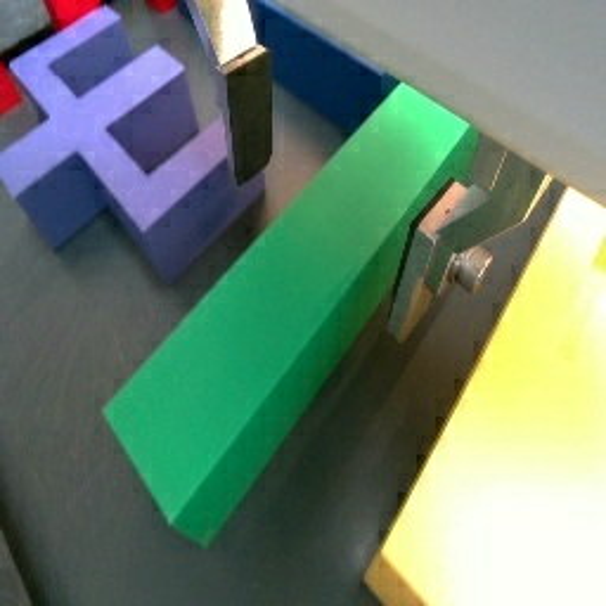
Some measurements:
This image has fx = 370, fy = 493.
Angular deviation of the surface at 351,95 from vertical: 0°
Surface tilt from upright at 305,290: 89°
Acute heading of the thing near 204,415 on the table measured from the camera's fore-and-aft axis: 46°
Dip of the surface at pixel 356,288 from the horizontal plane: 88°
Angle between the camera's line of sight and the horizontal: 56°
